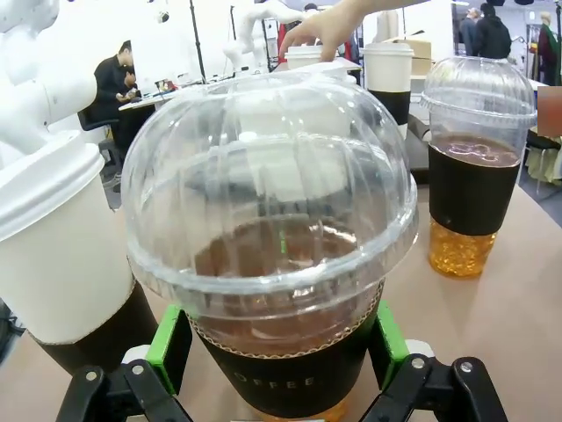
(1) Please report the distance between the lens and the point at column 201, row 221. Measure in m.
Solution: About 0.066 m
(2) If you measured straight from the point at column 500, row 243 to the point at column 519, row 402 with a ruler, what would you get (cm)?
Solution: About 17.9 cm
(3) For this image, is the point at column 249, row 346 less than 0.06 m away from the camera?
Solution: No
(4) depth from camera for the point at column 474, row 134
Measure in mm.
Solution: About 170 mm
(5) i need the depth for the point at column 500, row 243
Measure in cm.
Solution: About 27.2 cm
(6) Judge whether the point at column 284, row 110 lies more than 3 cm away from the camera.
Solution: Yes
